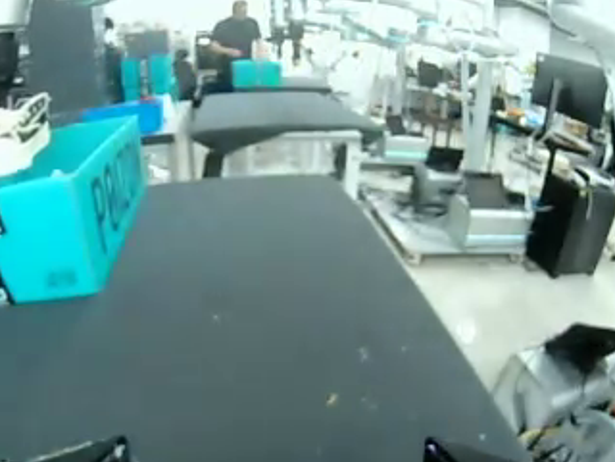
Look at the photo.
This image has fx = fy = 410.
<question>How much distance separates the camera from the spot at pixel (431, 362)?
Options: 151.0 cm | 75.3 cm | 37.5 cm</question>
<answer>37.5 cm</answer>
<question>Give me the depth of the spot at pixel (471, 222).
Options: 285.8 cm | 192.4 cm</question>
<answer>192.4 cm</answer>
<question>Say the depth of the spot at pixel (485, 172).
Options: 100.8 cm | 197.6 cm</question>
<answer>197.6 cm</answer>
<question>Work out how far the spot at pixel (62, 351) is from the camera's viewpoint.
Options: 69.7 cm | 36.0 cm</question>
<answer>36.0 cm</answer>
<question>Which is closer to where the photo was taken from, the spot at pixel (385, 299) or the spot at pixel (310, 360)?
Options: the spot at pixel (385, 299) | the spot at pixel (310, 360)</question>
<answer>the spot at pixel (310, 360)</answer>
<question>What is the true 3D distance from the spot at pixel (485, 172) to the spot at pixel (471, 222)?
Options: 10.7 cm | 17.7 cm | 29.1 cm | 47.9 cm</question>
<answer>29.1 cm</answer>
